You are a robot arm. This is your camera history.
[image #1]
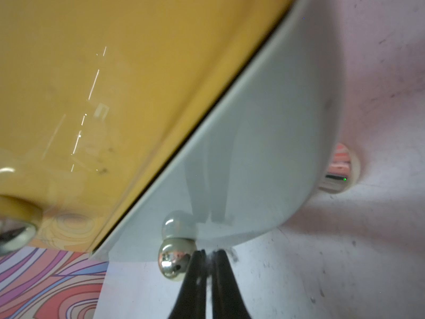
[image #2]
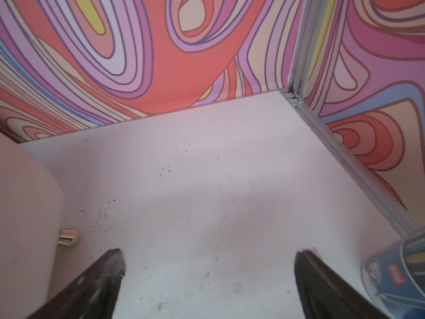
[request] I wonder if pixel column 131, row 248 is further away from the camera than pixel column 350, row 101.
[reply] No.
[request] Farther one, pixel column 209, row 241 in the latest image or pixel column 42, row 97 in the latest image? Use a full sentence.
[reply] For pixel column 209, row 241 in the latest image versus pixel column 42, row 97 in the latest image, the deeper object is pixel column 42, row 97 in the latest image.
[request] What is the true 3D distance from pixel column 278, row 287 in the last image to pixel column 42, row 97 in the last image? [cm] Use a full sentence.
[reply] Pixel column 278, row 287 in the last image and pixel column 42, row 97 in the last image are 61 centimeters apart.
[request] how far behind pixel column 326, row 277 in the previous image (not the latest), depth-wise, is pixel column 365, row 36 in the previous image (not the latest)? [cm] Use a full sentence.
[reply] Seen from the camera, pixel column 365, row 36 in the previous image (not the latest) lies further off than pixel column 326, row 277 in the previous image (not the latest) by about 2 centimeters.
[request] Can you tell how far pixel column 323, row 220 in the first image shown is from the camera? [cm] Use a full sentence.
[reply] Along the camera's viewing axis, pixel column 323, row 220 in the first image shown is 10 centimeters out.
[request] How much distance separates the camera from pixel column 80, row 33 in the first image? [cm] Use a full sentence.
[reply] The distance from the camera to pixel column 80, row 33 in the first image is 4 centimeters.
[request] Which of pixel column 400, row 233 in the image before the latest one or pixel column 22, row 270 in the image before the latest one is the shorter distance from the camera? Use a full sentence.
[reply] Comparing pixel column 400, row 233 in the image before the latest one and pixel column 22, row 270 in the image before the latest one, the smaller distance from the camera belongs to pixel column 400, row 233 in the image before the latest one.
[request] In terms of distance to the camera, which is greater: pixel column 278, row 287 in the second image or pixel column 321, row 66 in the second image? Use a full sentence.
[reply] Of pixel column 278, row 287 in the second image and pixel column 321, row 66 in the second image, the more remote from the camera is pixel column 321, row 66 in the second image.
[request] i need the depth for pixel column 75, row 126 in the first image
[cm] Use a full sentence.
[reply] Pixel column 75, row 126 in the first image appears at a camera distance of 5 centimeters.
